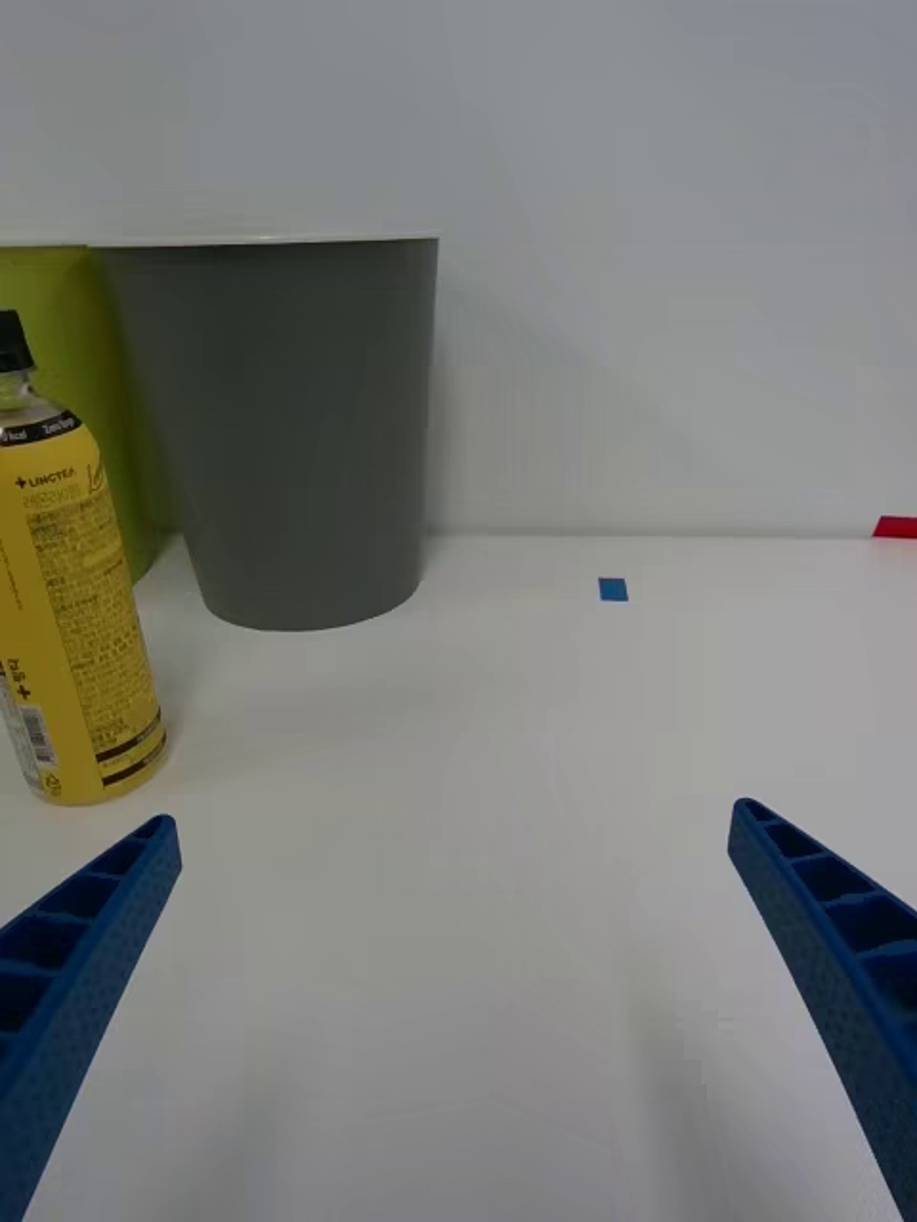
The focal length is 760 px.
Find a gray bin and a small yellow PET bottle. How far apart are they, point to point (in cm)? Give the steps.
Gray bin: pixel (287, 430), depth ≈ 42.0 cm
Small yellow PET bottle: pixel (69, 629), depth ≈ 30.0 cm
Gap in the image plane ≈ 12.5 cm
Depth gap = 42.0 − 30.0 = 12.0 cm
Total distance = √(gap in the image plane² + depth gap²) = √(12.5² + 12.0²) = 17.3 cm
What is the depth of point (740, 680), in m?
0.430
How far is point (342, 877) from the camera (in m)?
0.299
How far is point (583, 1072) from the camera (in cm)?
22.7
